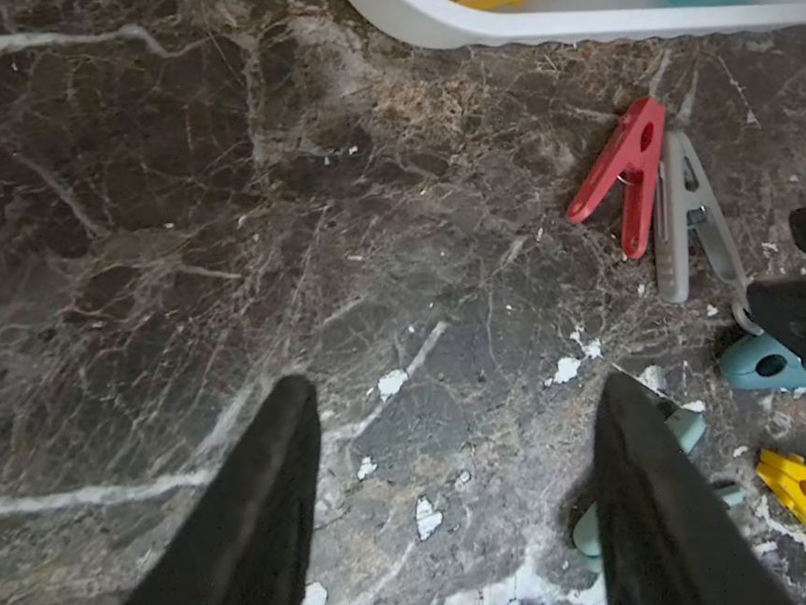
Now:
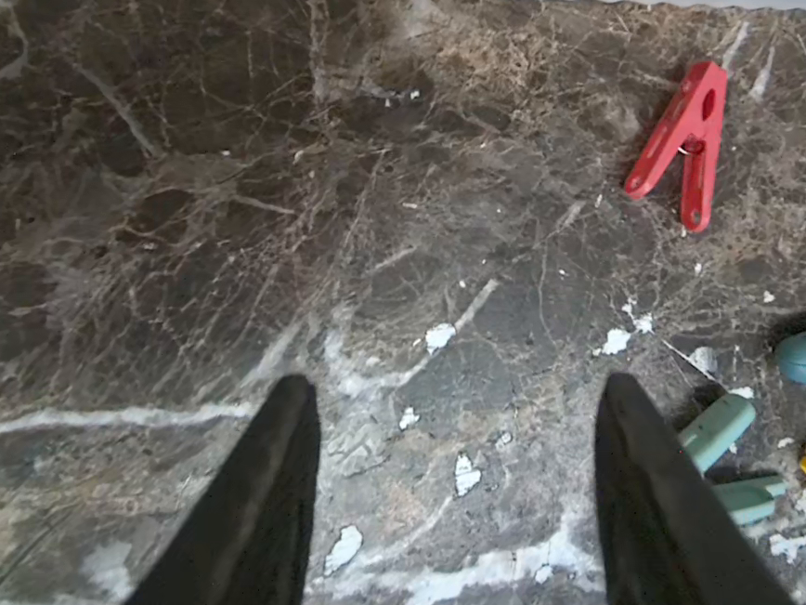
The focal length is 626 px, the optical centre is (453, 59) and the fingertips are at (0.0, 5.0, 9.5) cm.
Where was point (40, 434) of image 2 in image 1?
out of view
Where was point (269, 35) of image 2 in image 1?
[207, 107]
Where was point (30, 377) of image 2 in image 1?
out of view
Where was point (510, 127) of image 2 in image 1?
[448, 172]
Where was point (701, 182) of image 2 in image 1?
[640, 209]
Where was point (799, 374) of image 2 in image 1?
[743, 380]
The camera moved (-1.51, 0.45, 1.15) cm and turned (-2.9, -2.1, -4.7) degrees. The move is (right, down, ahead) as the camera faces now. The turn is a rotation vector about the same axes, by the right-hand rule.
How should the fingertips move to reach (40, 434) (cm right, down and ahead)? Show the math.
Match in image 1: out of view, so can't triangulate
Estimated depth ≈ 15.6 cm
Right of the camera ≈ -10.3 cm
Down from the camera ≈ 8.8 cm
From the fingertips = (right, down, depth) - fingertips = (-10.3, 8.8, 15.6) - (0.0, 5.0, 9.5) = (-10.3, 3.8, 6.1) cm
Is that point where the fingertips would close? no
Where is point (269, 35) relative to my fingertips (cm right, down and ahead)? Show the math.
Match in image 1: (207, 107)
Lens distortion: small
Without the rotation = (207, 107) rotated by (2.9, 2.1, 4.7) degrees = (232, 56)
Disparity in x = 232 - 269 = -37 px
Pixels from centre = 232 - 453 = -221 px
Depth = (focal length · move right - pixels from centre · move ahead) / disparity = (626 · (-1.51) - (-221) · 1.15) / (-37) = (-945.26 - (-254.15)) / (-37) = -691.11 / (-37) = 18.7 cm
Right of the camera = (x - centre x) · depth / focal length = (269 - 453) · 18.7 / 626 = -5.5 cm
Down from the camera = (y - centre y) · depth / focal length = (35 - 59) · 18.7 / 626 = -0.7 cm
From the fingertips = (right, down, depth) - fingertips = (-5.5, -0.7, 18.7) - (0.0, 5.0, 9.5) = (-5.5, -5.7, 9.2) cm
Is that point where the fingertips would close? no
